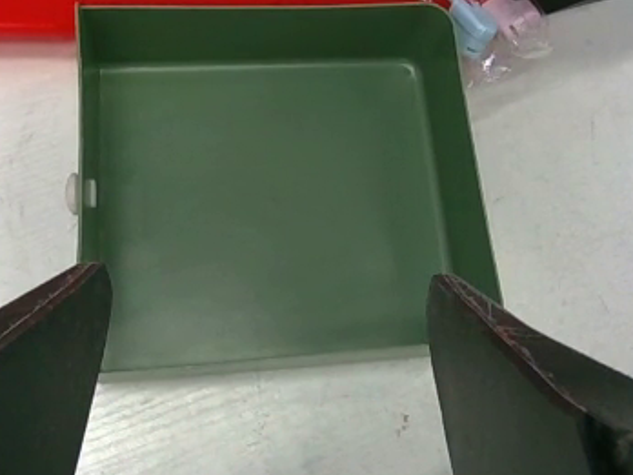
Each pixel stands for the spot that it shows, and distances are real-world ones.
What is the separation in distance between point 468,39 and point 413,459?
0.22 m

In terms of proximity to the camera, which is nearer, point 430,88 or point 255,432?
point 255,432

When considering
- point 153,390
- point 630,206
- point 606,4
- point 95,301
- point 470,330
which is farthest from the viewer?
point 606,4

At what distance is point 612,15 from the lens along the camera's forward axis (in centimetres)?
46.6

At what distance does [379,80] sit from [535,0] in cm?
9.8

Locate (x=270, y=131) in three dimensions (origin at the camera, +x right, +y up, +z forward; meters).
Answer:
(-0.027, 0.061, 0.412)

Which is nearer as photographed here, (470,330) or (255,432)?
(470,330)

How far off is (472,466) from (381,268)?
28.4cm

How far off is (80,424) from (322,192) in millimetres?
283

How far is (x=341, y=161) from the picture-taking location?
0.41m

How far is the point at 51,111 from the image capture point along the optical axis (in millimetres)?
398

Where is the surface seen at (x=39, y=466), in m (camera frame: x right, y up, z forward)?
(-0.044, -0.036, 0.112)

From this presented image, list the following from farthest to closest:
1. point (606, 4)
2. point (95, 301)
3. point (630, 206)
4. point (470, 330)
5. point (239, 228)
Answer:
point (606, 4) → point (630, 206) → point (239, 228) → point (95, 301) → point (470, 330)

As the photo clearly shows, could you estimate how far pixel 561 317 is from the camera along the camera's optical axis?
40.6 cm

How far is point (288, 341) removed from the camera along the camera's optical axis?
0.38 meters

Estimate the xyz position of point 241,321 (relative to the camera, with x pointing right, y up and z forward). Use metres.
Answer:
(-0.040, -0.044, 0.381)

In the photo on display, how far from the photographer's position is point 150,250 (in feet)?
1.26

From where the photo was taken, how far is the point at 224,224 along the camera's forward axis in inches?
15.51

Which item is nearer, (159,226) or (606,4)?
(159,226)

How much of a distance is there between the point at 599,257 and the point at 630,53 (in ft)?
0.46

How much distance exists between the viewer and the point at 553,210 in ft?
1.39

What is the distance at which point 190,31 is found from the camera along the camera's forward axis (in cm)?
38.5
